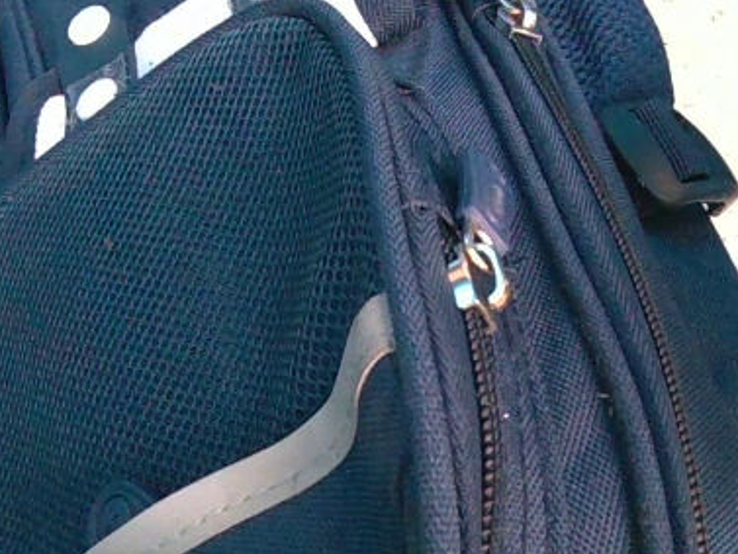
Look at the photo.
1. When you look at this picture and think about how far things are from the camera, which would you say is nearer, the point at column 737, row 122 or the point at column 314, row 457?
point at column 314, row 457
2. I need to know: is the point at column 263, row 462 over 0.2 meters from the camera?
No.
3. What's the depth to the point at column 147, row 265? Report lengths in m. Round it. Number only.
0.13
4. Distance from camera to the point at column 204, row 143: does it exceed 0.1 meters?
Yes.
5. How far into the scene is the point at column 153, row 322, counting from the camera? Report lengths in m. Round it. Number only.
0.13
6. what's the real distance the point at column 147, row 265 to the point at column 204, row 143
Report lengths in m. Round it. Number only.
0.02
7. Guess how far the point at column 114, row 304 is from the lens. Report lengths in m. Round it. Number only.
0.14
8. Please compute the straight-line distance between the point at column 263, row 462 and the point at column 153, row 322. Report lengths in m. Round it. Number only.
0.03
